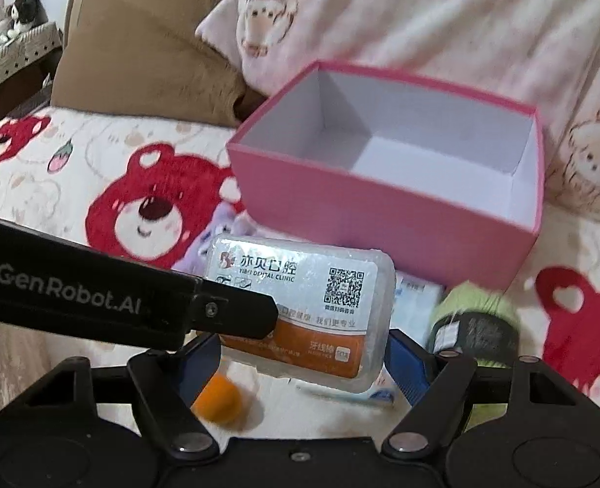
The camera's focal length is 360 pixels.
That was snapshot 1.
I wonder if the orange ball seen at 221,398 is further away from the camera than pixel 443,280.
no

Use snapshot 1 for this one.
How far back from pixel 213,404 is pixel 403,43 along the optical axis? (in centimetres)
14.0 cm

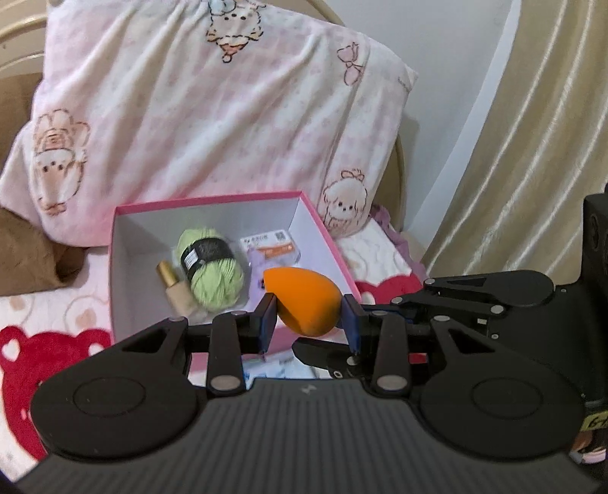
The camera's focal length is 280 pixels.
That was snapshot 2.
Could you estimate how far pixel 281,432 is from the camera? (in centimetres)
4.8 cm

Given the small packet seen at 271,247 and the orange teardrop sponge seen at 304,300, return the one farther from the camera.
the small packet

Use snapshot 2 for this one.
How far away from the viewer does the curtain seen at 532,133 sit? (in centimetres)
54.0 cm

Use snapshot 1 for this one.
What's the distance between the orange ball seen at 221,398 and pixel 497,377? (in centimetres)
24.1 cm

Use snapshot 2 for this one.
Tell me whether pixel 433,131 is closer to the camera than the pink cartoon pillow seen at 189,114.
no

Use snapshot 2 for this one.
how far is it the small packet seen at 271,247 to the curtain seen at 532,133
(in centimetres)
71.5 cm

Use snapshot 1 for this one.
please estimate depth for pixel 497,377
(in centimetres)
8.3 cm

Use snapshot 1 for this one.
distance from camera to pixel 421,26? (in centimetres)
39.2 cm

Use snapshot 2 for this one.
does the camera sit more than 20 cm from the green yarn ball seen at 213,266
yes

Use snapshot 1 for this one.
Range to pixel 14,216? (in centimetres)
48.1 cm

